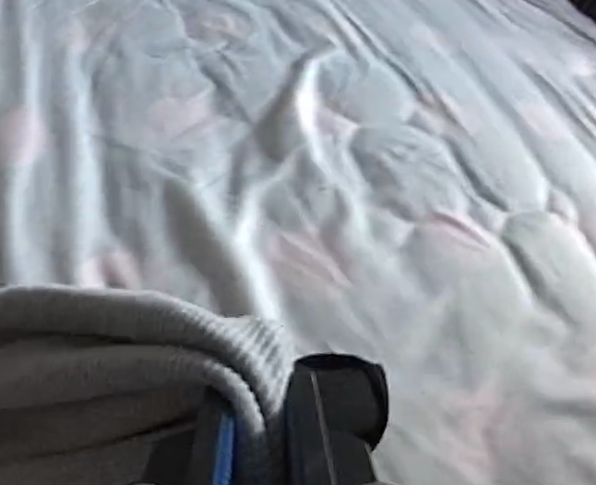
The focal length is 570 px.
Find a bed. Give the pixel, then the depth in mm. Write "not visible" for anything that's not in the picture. x=362, y=78, 453 millimetres
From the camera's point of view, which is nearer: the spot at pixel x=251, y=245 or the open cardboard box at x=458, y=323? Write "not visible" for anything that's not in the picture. not visible
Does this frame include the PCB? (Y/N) N
